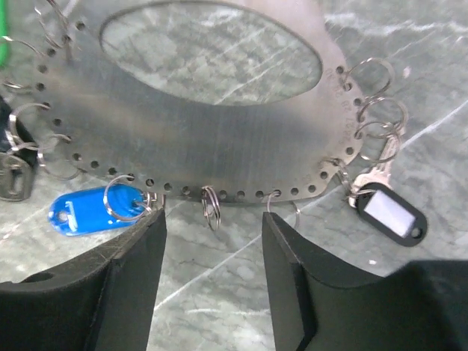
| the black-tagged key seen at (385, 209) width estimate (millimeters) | 22 |
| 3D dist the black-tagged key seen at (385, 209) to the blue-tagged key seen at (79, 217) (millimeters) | 165 |
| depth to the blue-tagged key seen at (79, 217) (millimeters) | 167 |
